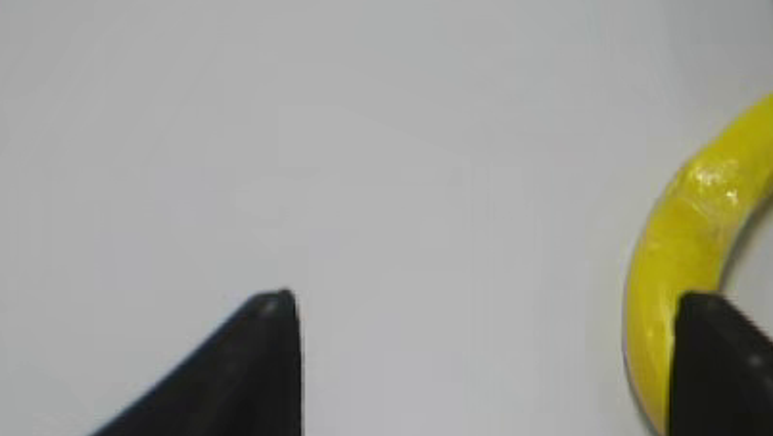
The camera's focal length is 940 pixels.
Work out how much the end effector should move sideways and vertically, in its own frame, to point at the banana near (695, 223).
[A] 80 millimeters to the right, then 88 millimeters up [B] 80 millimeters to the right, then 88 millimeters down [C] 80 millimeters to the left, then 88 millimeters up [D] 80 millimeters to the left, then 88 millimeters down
B
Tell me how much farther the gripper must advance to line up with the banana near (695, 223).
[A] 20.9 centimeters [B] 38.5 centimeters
A
